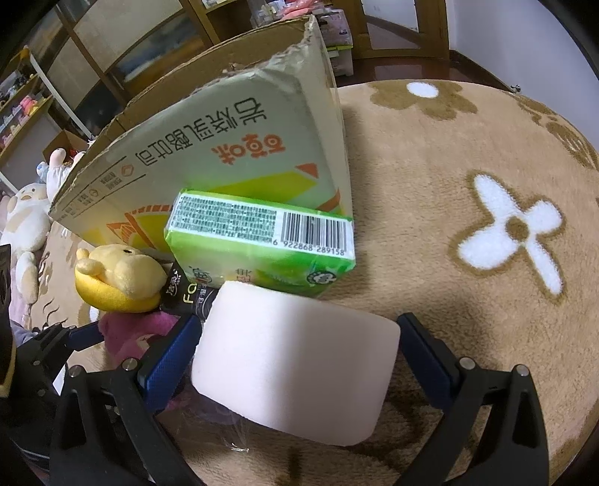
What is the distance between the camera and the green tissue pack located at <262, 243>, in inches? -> 3.2 inches.
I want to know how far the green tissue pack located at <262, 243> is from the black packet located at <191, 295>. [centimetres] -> 7.7 centimetres.
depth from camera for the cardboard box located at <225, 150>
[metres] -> 0.070 metres.
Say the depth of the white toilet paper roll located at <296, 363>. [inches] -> 2.8 inches.
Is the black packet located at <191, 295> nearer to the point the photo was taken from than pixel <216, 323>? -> No.
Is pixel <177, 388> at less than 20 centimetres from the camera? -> Yes.
